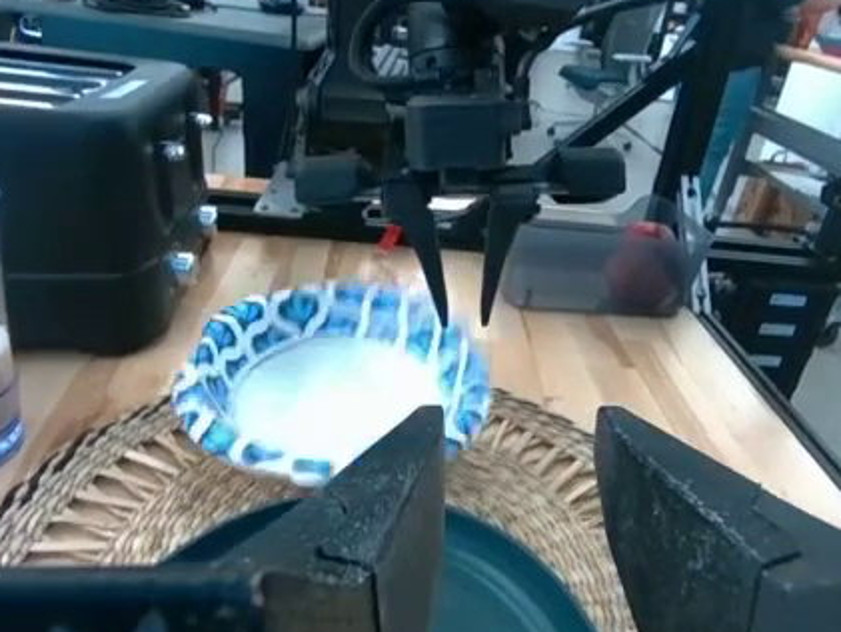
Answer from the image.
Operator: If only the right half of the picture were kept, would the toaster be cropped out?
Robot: yes
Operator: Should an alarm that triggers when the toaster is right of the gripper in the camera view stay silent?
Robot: yes
